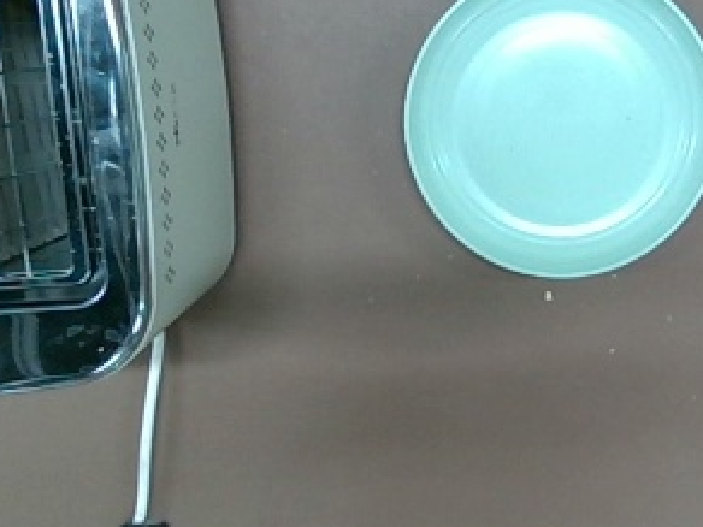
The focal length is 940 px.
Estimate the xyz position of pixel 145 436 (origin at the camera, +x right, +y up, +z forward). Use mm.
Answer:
(-133, -113, 660)

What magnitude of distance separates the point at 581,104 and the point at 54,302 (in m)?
0.325

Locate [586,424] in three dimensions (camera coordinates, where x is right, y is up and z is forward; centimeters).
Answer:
(16.0, -11.0, 62.8)

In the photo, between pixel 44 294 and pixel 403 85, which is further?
pixel 403 85

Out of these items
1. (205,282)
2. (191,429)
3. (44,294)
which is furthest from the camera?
(191,429)

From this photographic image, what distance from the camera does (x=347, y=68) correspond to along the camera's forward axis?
0.596 metres

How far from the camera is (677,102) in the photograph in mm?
560

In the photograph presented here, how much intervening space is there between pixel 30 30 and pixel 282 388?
28.9cm

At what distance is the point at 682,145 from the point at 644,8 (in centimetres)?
9.0

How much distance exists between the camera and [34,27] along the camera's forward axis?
1.513ft

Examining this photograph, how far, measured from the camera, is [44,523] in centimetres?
68.9

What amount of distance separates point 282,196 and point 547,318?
19.2cm

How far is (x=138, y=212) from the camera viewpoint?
44.8 centimetres

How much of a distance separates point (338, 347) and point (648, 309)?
20.9 centimetres

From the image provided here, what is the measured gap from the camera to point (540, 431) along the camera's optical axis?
633 millimetres

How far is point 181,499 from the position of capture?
674 millimetres

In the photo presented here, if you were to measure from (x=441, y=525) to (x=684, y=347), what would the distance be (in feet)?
0.680

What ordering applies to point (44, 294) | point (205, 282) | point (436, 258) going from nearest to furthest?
point (44, 294) < point (205, 282) < point (436, 258)

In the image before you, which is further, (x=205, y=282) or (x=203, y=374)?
(x=203, y=374)

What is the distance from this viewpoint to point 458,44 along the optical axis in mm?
570

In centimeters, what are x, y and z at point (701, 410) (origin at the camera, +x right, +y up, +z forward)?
(23.9, -10.1, 61.6)

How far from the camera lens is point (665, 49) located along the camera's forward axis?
55.3 centimetres
